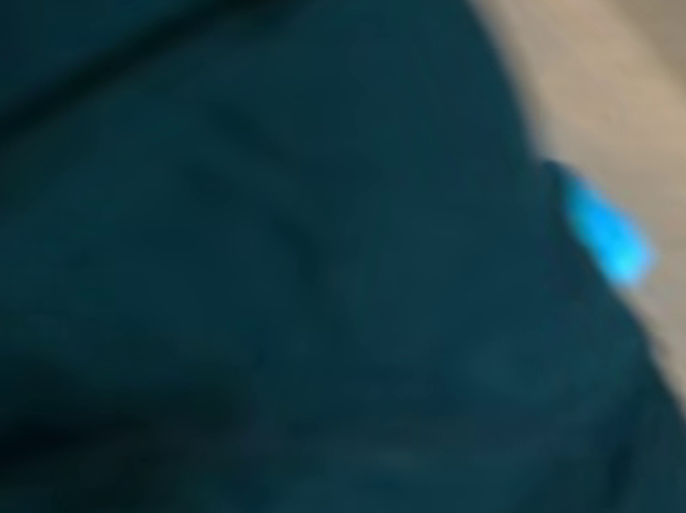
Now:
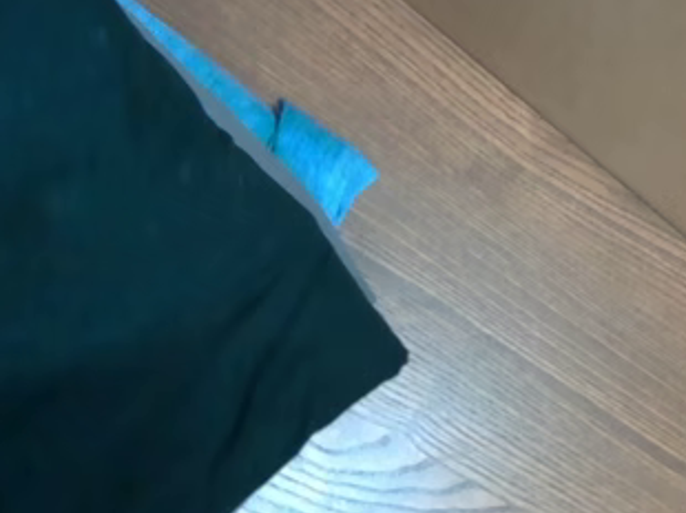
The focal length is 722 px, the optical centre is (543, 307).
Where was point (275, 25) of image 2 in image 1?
[518, 59]
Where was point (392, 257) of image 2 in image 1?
hidden
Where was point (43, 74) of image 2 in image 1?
[468, 205]
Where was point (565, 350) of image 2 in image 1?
out of view
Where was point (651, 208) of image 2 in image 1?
out of view
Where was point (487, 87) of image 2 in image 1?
out of view
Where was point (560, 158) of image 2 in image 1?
out of view
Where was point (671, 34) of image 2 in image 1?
out of view
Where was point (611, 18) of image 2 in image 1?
out of view
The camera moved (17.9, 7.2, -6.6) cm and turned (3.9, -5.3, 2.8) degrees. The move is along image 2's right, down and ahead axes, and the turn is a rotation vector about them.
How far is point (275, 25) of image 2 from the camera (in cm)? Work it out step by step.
Same point in image 1: (518, 59)
Lens distortion: small
Without the rotation = (518, 59) rotated by (-3.9, 5.3, -2.8) degrees = (574, 113)
Disparity in x = 574 - 275 = 299 px
Pixels from centre = 574 - 543 = 31 px
Depth = (focal length * move right - pixels from centre * move ahead) / disparity = (722 * 17.9 - 31 * (-6.6)) / 299 = (12923.8 - (-204.6)) / 299 = 13128.4 / 299 = 43.9 cm
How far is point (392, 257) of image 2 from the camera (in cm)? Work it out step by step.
Same point in image 1: hidden, so can't triangulate
Estimated depth ~ 45.2 cm
